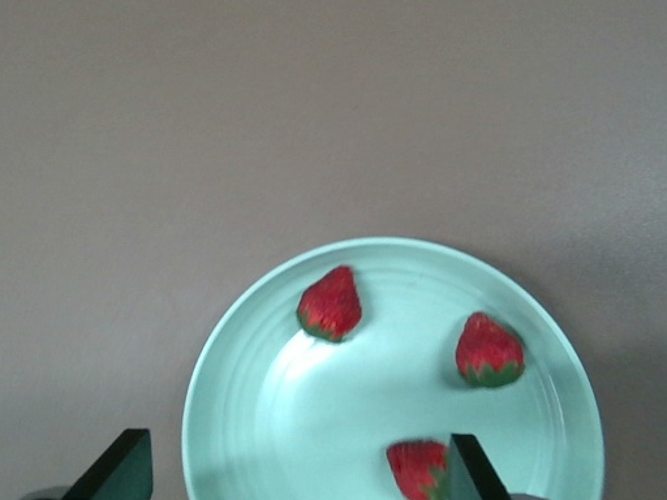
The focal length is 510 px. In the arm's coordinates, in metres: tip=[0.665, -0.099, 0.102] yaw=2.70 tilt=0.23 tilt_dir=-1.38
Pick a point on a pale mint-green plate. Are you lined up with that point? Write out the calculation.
Pale mint-green plate: pixel (292, 414)
Spot straight below the gripper: (340, 407)
Offset right in the image ≈ -0.026 m
Offset up in the image ≈ -0.005 m
Image right, in the arm's axes = (cos(yaw), sin(yaw)) = (cos(2.70), sin(2.70)) = (-0.904, 0.427)
Image up, in the arm's axes = (-sin(yaw), cos(yaw)) = (-0.427, -0.904)
Move = offset right × image right + offset up × image up = -0.026 × (-0.904, 0.427) + (-0.005) × (-0.427, -0.904) = (0.026, -0.007) m
New position = tip + move = (0.665, -0.099) + (0.026, -0.007) = (0.691, -0.106) m
Length of the move = √(0.026² + (-0.007)²) = 0.027 m
Lined up (within 0.02 m)? 0.027 ≥ 0.02, so no
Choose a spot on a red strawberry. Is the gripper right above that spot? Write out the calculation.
Red strawberry: pixel (330, 313)
Spot straight below the gripper: (340, 407)
Offset right in the image ≈ -0.001 m
Offset up in the image ≈ 0.049 m
Image right, in the arm's axes = (cos(yaw), sin(yaw)) = (cos(2.70), sin(2.70)) = (-0.904, 0.427)
Image up, in the arm's axes = (-sin(yaw), cos(yaw)) = (-0.427, -0.904)
Move = offset right × image right + offset up × image up = -0.001 × (-0.904, 0.427) + 0.049 × (-0.427, -0.904) = (-0.020, -0.045) m
New position = tip + move = (0.665, -0.099) + (-0.020, -0.045) = (0.645, -0.144) m
Length of the move = √((-0.020)² + (-0.045)²) = 0.049 m
Lined up (within 0.02 m)? 0.049 ≥ 0.02, so no
